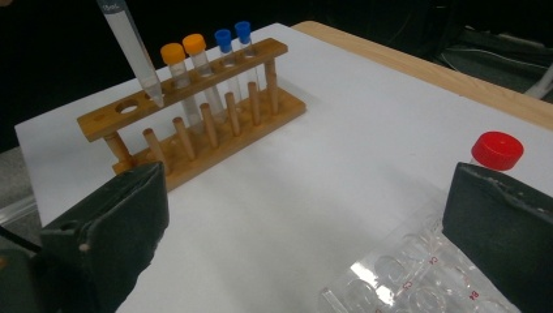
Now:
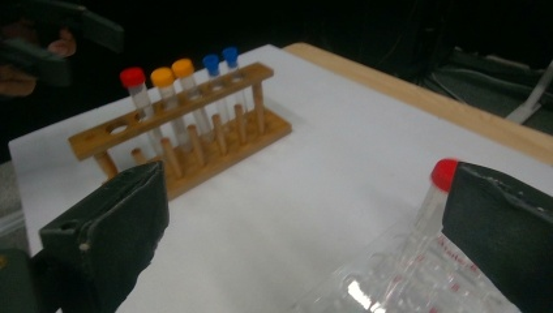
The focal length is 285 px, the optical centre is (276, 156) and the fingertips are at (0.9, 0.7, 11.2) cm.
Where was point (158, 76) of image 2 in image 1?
[168, 52]
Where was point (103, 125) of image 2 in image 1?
[113, 105]
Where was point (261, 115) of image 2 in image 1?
[274, 94]
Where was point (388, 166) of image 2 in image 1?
[409, 146]
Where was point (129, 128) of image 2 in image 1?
[140, 107]
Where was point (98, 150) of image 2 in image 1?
[108, 131]
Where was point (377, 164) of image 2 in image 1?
[398, 145]
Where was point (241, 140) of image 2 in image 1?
[255, 120]
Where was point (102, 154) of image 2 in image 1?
[112, 135]
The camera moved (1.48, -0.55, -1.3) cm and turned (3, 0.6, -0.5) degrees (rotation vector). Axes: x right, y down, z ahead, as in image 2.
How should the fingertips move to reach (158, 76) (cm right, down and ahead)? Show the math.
Match in image 1: (168, 52)
Lens distortion: small
Without the rotation = (168, 52) rotated by (-3, -0.6, 0.5) degrees = (167, 67)
Disparity in x = 167 − 158 = 9 px, too small to triangulate
Estimated depth ≈ 28.2 cm
Right of the camera = (x − centre x) × depth ÷ focal length = (158 − 276) × 28.2 ÷ 285 = -11.7 cm
Down from the camera = (y − centre y) × depth ÷ focal length = (76 − 156) × 28.2 ÷ 285 = -7.9 cm
Offset = (right, down, depth) − fingertips = (-11.7, -7.9, 28.2) − (0.9, 0.7, 11.2) = (-12.6, -8.6, 17.0) cm
Between the fingers? no
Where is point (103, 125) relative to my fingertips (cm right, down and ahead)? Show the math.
Match in image 1: (113, 105)
Lens distortion: small
Without the rotation = (113, 105) rotated by (-3, -0.6, 0.5) degrees = (111, 119)
Disparity in x = 111 − 103 = 8 px, too small to triangulate
Estimated depth ≈ 29.1 cm
Right of the camera ≈ -17.8 cm
Down from the camera ≈ -3.1 cm
Offset = (right, down, depth) − fingertips = (-17.8, -3.1, 29.1) − (0.9, 0.7, 11.2) = (-18.7, -3.8, 17.9) cm
Between the fingers? no
